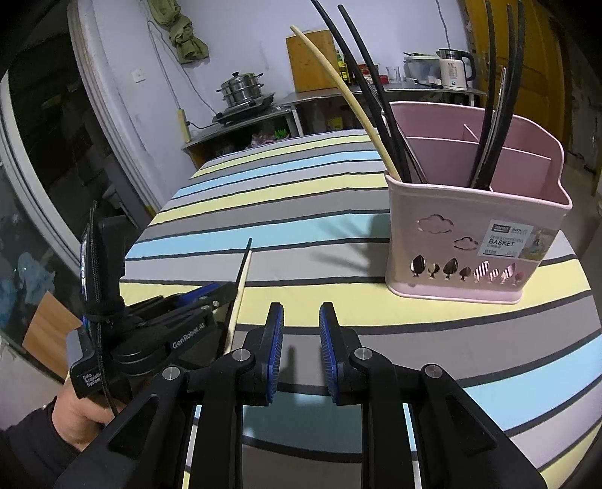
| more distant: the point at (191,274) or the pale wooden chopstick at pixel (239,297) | point at (191,274) |
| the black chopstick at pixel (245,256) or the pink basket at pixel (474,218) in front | pink basket |
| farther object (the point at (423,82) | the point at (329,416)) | point at (423,82) |
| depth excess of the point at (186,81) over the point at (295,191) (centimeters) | 81.7 |
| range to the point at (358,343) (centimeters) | 8.7 |
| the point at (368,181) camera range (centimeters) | 33.4 |
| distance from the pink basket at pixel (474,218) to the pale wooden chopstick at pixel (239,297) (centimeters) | 22.7 |
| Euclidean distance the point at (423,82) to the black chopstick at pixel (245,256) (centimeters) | 145.5 |
